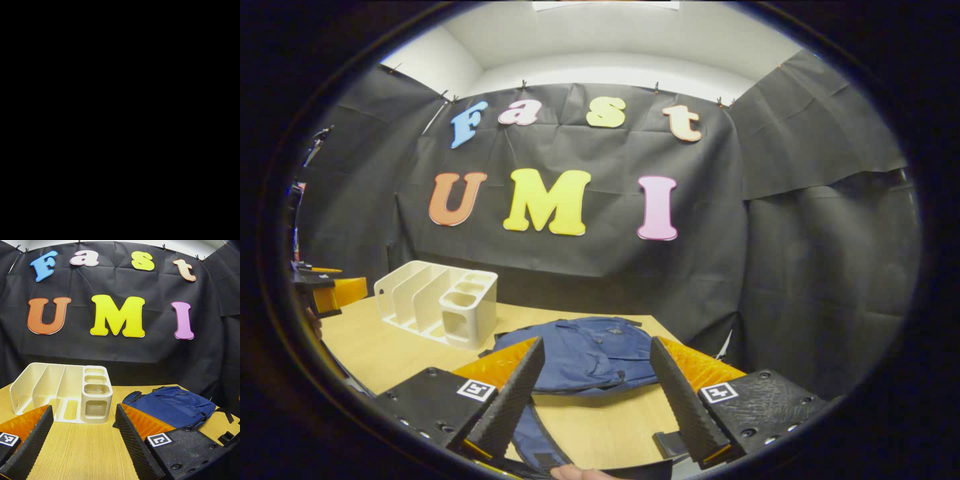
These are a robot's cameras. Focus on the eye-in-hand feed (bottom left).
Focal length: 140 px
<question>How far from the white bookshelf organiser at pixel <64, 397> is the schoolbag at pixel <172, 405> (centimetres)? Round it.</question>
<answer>51</answer>
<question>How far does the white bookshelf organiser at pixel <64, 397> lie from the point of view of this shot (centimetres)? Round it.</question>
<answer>58</answer>
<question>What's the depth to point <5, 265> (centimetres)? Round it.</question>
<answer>52</answer>
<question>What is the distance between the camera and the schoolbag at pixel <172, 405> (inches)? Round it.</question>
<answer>21</answer>
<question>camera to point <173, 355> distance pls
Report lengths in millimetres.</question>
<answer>908</answer>
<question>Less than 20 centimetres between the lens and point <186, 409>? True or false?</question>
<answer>False.</answer>
